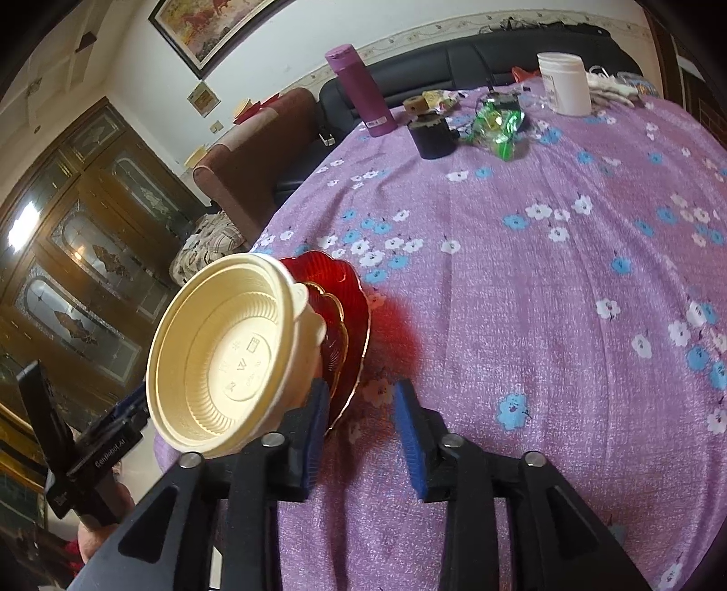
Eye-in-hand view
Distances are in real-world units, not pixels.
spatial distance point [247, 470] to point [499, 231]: 0.259 m.
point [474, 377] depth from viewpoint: 0.173 m.
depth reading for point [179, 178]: 2.549 m.
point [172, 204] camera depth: 2.562 m.
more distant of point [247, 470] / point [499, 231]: Point [499, 231].
